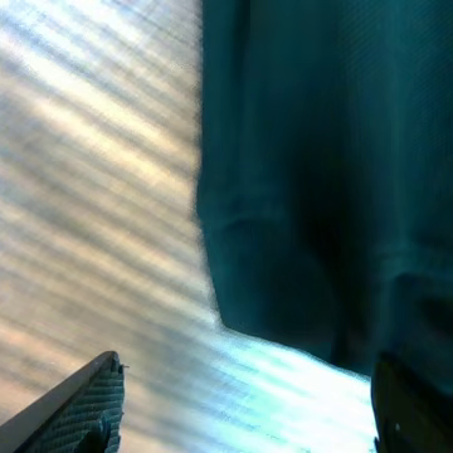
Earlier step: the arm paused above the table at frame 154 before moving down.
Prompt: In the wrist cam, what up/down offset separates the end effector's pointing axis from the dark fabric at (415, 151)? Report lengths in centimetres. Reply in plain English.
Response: That's 4.2 centimeters up, gripper frame.

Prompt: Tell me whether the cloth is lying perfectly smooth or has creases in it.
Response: The cloth has creases and folds in it.

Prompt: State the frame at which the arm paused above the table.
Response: Frame 154

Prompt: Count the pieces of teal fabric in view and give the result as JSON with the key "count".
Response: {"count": 1}

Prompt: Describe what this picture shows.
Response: A blurry close-up shows a piece of dark teal fabric on a light, streaked surface with bright glare, with parts of a dark gripper at the bottom corners.

